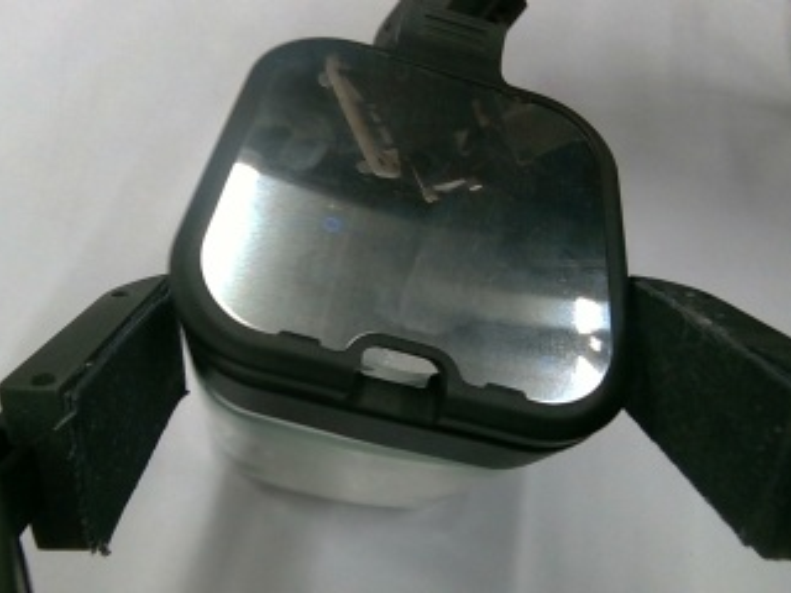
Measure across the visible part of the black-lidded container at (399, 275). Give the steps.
Physical span ~ 6.7 cm
Opposite edges: (171, 264), (623, 282)
Apparent span = sqrt((623 - 171)**2 + (282 - 264)**2) = 452 px
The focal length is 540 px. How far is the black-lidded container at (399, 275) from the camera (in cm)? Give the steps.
Depth = focal length * physical span / apparent span = 540 * 6.7 / 452 = 8.0 cm
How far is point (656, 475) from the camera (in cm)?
17.0
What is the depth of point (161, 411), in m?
0.089
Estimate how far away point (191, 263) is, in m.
0.074
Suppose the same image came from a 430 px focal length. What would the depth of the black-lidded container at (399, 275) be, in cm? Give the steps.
Depth = focal length * physical span / apparent span = 430 * 6.7 / 452 = 6.4 cm
